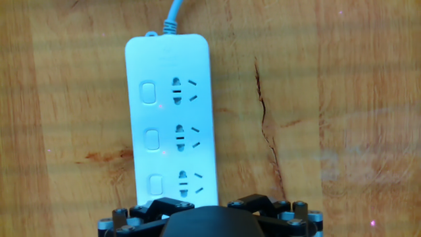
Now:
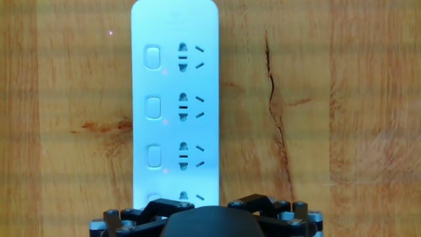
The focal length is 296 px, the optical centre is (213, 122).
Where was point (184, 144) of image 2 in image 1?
[183, 172]
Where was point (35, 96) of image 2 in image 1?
[39, 131]
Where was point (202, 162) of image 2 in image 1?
[201, 188]
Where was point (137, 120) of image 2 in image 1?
[137, 152]
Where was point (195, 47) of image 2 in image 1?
[188, 80]
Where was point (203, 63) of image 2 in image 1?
[196, 95]
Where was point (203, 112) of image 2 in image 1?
[199, 142]
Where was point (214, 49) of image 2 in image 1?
[205, 81]
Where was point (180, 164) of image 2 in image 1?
[181, 191]
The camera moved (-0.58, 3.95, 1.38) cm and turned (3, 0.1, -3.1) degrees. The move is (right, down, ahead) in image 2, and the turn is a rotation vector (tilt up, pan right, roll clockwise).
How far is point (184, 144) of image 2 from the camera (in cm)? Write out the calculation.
Match in image 1: (183, 172)
Lens distortion: small
With the camera's turn undone = (183, 172) rotated by (-3, -0.1, 3.1) degrees = (179, 186)
Disparity in y = 186 − 144 = 42 px
Pixels from centre = 186 − 122 = 64 px
Depth = (focal length × move down − pixels from centre × move ahead) / disparity = (296 × 3.95 − 64 × 1.38) / 42 = (1169.2 − 88.32) / 42 = 1080.88 / 42 = 25.7 cm
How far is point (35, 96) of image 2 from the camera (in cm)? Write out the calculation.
Match in image 1: (39, 131)
Lens distortion: small
With the camera's turn undone = (39, 131) rotated by (-3, -0.1, 3.1) degrees = (37, 137)
Disparity in y = 137 − 96 = 41 px
Pixels from centre = 137 − 122 = 15 px
Depth = (focal length × move down − pixels from centre × move ahead) / disparity = (296 × 3.95 − 15 × 1.38) / 41 = (1169.2 − 20.7) / 41 = 1148.5 / 41 = 28.0 cm
